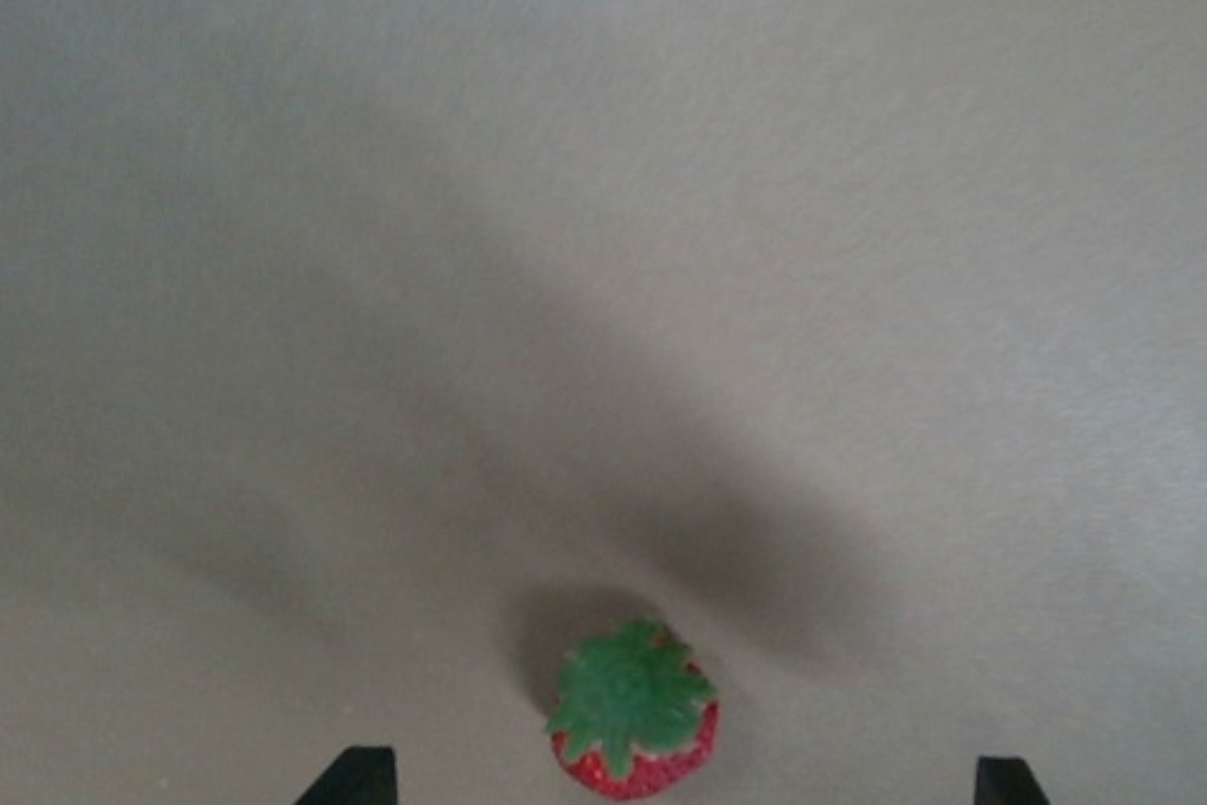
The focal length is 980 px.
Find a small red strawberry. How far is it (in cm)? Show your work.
Pixel: (631, 727)
Opposite edges: (584, 641), (673, 783)
Size in pixels = √((673 − 584)² + (783 − 641)²) = 168 px
Actual size ≈ 3.2 cm
Depth = focal length × actual size ÷ size in pixels = 980 × 3.2 ÷ 168 = 18.7 cm
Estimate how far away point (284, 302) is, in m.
0.182
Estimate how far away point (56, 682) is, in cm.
19.6
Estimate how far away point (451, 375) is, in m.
0.186
